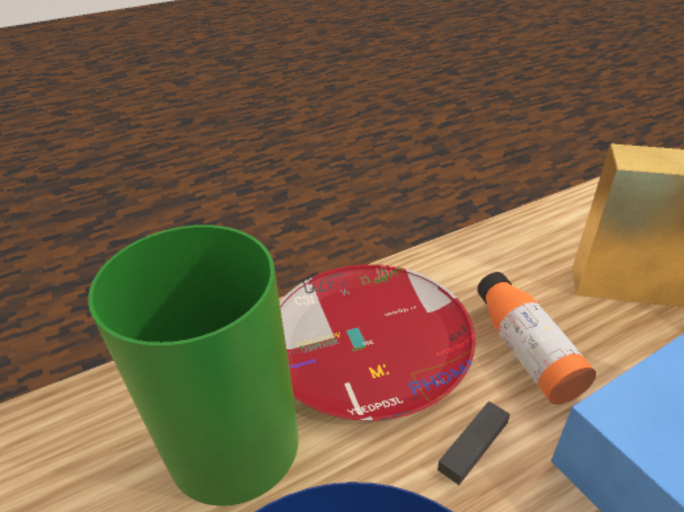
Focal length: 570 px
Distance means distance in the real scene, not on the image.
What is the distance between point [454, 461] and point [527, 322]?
13.4 centimetres
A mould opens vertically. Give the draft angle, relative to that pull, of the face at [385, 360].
90°
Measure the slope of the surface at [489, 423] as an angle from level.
0°
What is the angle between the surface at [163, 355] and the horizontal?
90°
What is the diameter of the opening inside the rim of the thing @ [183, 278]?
9.6 centimetres
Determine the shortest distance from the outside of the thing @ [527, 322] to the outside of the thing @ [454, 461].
3.4 centimetres
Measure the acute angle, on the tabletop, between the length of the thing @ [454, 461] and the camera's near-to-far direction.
44°
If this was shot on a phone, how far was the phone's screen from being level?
51°
